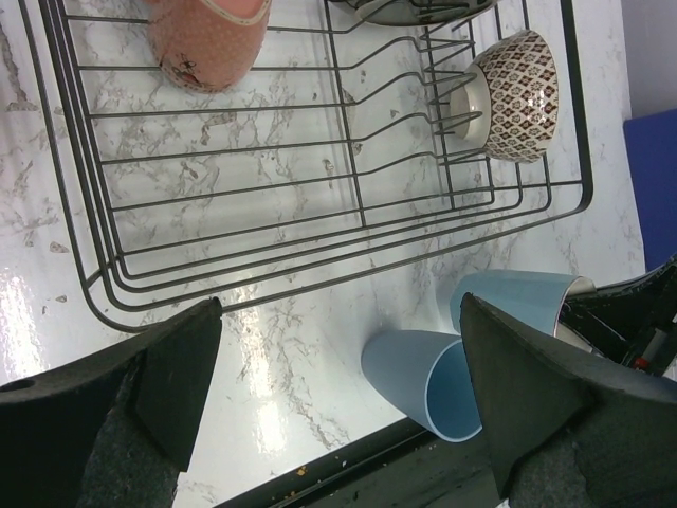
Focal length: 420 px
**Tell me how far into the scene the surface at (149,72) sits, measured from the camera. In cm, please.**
About 29.8 cm

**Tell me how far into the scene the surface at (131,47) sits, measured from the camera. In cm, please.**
About 29.2 cm

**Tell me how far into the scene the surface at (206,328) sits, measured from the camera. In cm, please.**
About 13.3 cm

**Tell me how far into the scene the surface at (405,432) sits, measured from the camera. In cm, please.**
About 42.1 cm

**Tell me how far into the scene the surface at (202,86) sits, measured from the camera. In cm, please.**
About 27.9 cm

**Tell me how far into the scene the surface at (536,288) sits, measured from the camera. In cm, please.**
About 34.9 cm

